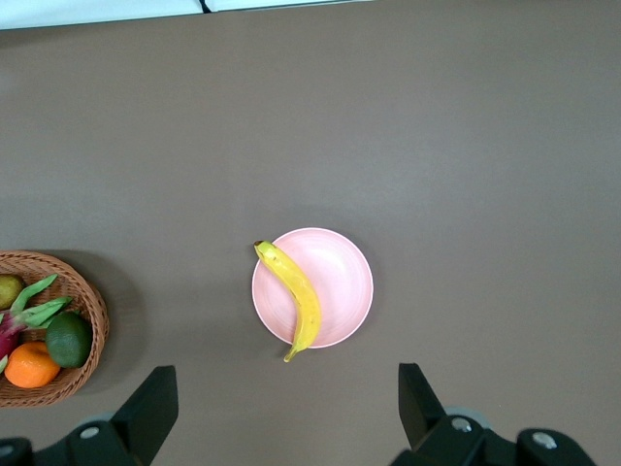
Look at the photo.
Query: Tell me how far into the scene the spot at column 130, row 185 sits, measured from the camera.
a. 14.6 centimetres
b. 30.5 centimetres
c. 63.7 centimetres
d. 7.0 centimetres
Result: c
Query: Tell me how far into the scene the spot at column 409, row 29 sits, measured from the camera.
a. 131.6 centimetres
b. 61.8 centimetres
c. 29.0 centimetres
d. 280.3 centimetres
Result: b
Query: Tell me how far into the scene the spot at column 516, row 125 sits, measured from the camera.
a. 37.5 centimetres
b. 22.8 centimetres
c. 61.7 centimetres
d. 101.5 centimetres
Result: c
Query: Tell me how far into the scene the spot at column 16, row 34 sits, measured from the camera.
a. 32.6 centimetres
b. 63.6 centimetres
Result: b
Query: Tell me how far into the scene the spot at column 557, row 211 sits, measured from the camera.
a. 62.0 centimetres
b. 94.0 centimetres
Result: a
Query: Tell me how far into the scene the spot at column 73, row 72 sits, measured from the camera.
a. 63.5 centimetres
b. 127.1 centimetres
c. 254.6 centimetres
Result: a
